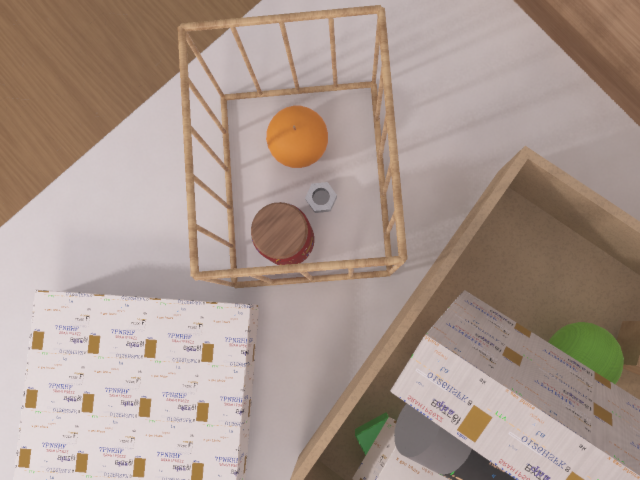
A string stretched from the nut at (318,188) to the jar at (282,234) would measure 0.109m.
A string stretched from the spot at pixel (83,161) to the spot at pixel (578,304) would measure 0.605m.
A string stretched from the spot at pixel (443,23) to the spot at pixel (131,381) would measure 0.547m.
A string stretched from the spot at pixel (488,139) to the spot at pixel (23,118) would measure 1.184m.
The jar at (282,234) sits 0.674m from the camera.
Looking through the camera, the nut at (318,188) is about 0.761m away.
